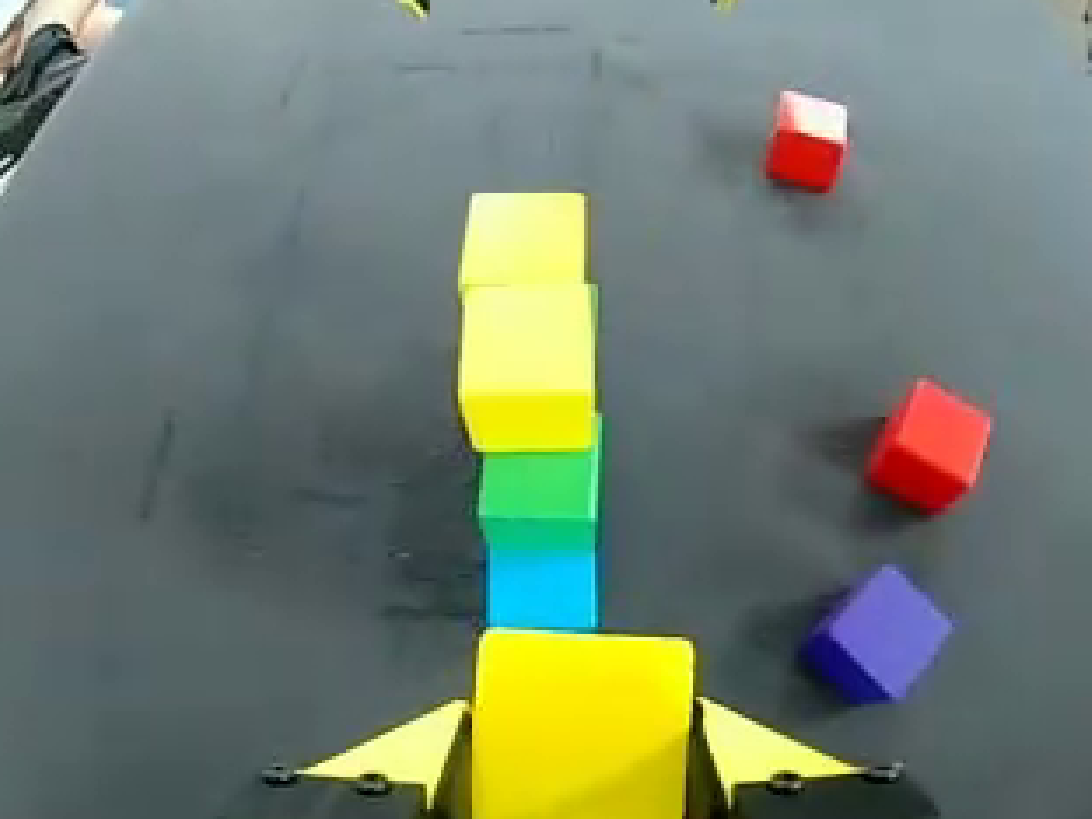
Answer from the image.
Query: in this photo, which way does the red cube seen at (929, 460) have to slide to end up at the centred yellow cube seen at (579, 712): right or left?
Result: left
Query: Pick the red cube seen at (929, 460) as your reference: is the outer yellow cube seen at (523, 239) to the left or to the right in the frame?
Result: left
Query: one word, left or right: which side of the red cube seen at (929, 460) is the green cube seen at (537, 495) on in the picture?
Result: left
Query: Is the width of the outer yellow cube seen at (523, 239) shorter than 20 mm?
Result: no
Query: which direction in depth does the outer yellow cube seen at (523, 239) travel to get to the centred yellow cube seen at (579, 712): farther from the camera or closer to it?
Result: closer
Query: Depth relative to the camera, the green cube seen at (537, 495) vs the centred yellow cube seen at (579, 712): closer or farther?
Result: farther
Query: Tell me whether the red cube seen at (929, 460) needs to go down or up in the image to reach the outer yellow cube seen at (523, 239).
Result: up
